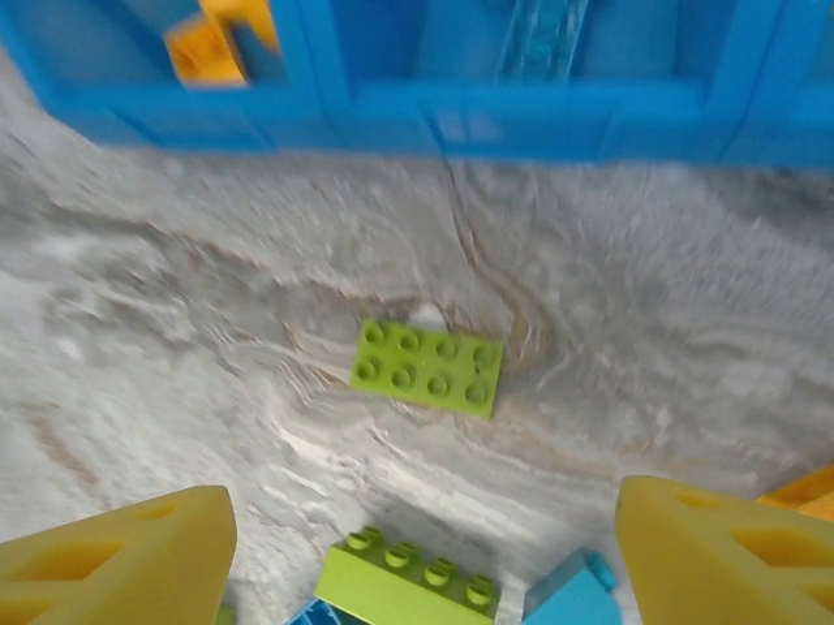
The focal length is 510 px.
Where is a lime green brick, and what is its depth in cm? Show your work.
Location: (438, 370)
Endpoints: (358, 351), (498, 381)
Span in pixels = √((498 − 358)² + (381 − 351)²) = 143 px
True span ≈ 6.3 cm
Depth = focal length × true span ÷ span in pixels = 510 × 6.3 ÷ 143 = 22.5 cm
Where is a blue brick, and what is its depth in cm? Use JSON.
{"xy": [575, 595], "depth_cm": 16.5}
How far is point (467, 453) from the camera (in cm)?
21.4
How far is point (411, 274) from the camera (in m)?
0.24
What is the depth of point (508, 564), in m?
0.20
